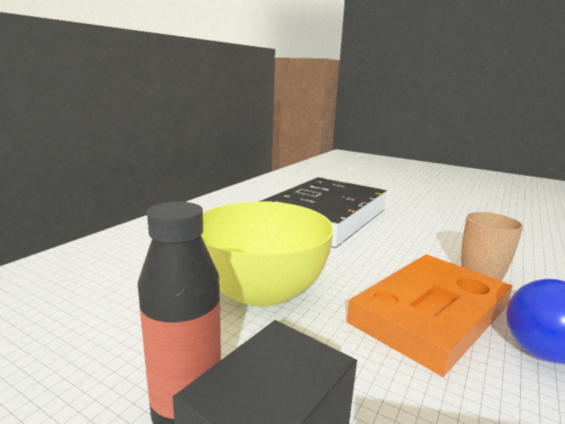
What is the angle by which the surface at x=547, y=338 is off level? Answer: ~90 degrees
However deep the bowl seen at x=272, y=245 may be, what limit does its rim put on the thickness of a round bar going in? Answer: ~13.4 cm
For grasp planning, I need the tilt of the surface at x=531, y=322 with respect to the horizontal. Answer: ~78 degrees
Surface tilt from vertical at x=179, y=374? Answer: ~0 degrees
